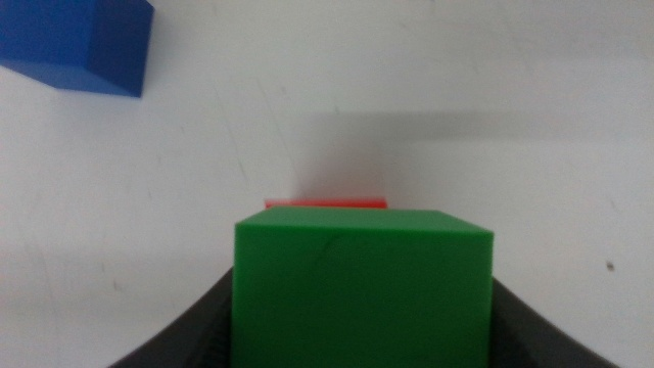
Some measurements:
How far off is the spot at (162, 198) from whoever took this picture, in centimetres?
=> Approximately 23.9 cm.
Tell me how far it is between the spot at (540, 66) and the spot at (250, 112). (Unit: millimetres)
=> Approximately 149 mm.
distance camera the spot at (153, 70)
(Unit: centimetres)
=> Approximately 24.7 cm.
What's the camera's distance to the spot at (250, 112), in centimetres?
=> Approximately 24.1 cm.
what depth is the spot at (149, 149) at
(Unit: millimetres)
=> Approximately 242 mm.
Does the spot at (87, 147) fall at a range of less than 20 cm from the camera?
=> No.
